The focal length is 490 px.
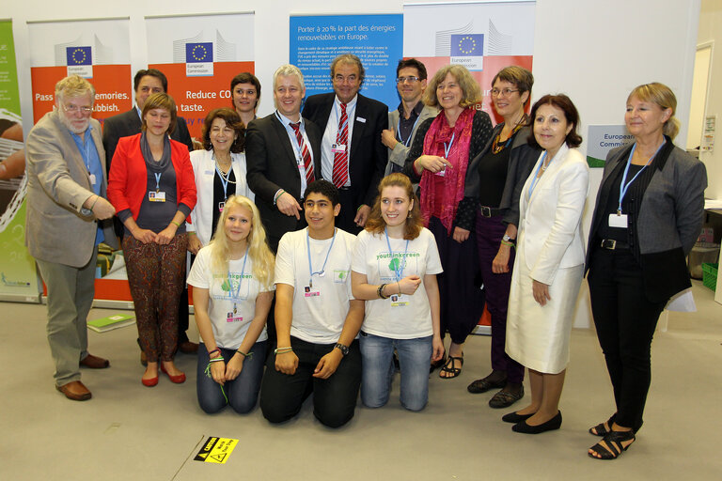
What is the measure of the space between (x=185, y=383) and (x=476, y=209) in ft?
7.07

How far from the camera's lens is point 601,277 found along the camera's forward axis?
2.37 meters

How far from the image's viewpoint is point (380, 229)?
282 centimetres

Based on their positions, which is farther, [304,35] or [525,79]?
[304,35]

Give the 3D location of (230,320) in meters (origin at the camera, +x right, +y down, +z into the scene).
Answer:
(-0.75, 0.46, 2.83)

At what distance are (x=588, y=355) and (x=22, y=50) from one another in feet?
18.7

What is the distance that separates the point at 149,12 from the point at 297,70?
2185mm

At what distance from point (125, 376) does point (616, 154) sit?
10.6 ft

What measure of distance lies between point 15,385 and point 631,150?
3.78 meters

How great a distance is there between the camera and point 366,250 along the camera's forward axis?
9.16 feet

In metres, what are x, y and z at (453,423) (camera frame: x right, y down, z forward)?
(0.51, 1.01, 2.72)

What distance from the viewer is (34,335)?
3979 millimetres

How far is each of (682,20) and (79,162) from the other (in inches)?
176

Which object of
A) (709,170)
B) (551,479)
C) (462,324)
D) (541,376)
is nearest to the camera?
(551,479)

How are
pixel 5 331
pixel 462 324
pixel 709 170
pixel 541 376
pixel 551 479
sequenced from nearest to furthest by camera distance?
pixel 551 479
pixel 541 376
pixel 462 324
pixel 5 331
pixel 709 170

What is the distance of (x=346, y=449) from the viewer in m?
2.43

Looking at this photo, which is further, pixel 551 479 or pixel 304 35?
pixel 304 35

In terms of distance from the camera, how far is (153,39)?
4438mm

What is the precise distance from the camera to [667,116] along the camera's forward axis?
2.16 meters

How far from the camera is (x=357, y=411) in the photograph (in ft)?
9.30

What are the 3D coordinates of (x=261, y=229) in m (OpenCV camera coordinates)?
(-0.58, -0.06, 2.88)

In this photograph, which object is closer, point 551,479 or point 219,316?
point 551,479

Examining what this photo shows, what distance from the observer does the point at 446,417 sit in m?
2.78
